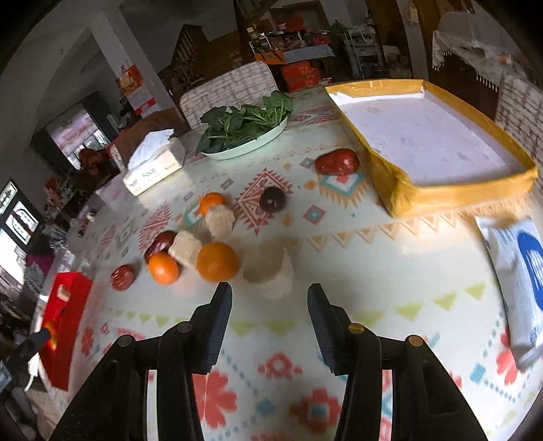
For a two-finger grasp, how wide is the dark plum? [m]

0.025

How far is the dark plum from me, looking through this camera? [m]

0.192

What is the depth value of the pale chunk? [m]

0.196

